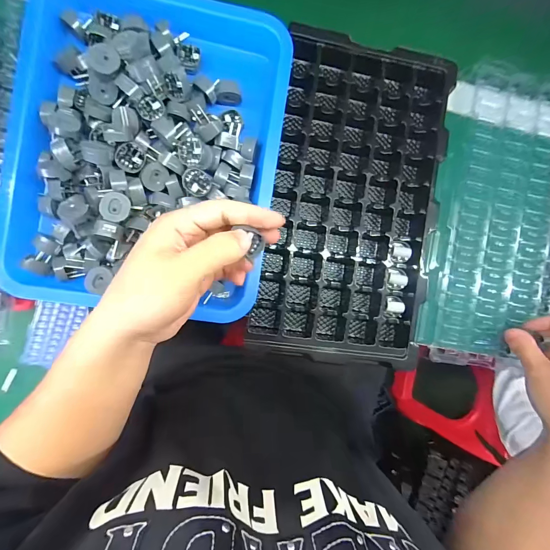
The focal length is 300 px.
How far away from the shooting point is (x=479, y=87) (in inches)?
14.14

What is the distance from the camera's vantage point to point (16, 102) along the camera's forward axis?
285mm

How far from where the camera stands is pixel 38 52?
29.3cm

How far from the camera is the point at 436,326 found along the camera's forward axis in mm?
364

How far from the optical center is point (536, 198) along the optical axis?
384 mm

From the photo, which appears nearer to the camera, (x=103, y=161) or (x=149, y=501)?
(x=149, y=501)

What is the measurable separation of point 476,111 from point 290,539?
1.567ft

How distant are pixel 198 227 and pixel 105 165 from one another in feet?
0.469

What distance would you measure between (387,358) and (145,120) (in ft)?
1.198

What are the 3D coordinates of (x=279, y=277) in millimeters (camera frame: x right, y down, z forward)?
(5, 2, 327)

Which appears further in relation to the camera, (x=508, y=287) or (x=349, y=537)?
(x=508, y=287)

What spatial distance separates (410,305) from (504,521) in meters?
0.253

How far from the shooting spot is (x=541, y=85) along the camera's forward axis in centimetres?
36.7

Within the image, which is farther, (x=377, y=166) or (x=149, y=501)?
(x=377, y=166)

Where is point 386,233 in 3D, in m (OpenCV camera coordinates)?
(0.129, -0.048, 0.345)

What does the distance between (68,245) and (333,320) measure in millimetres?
303

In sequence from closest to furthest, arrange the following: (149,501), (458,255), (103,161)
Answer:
(149,501) < (103,161) < (458,255)

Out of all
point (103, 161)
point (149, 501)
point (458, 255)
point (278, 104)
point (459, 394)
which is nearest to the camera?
point (149, 501)

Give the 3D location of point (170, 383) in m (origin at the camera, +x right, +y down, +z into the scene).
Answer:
(-0.142, 0.148, 0.406)

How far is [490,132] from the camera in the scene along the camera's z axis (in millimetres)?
366

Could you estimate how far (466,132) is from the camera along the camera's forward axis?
0.360 m

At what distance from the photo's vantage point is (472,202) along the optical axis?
0.366 metres

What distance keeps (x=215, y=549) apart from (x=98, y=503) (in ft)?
0.314
